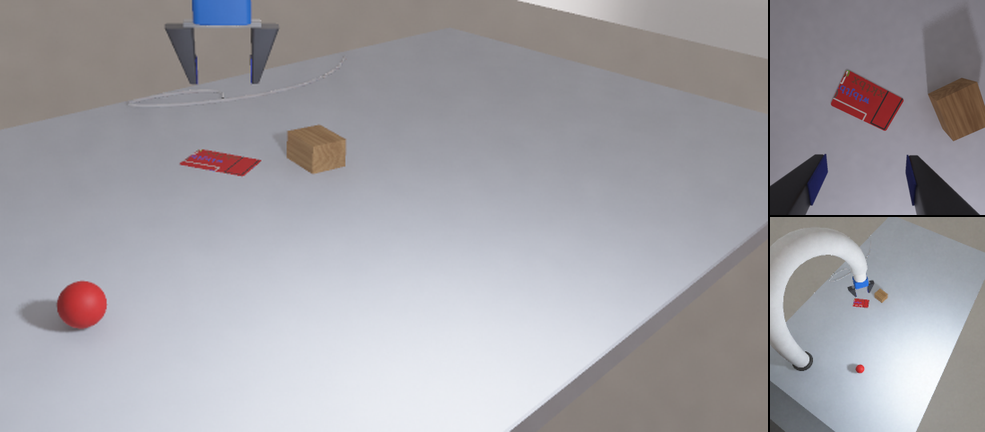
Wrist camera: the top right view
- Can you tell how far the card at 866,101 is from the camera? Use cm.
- About 22 cm
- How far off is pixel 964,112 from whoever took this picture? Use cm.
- About 19 cm
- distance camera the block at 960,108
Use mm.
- About 187 mm
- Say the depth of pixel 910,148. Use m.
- About 0.24 m
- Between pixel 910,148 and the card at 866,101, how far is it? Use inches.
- About 4 in
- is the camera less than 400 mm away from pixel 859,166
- Yes
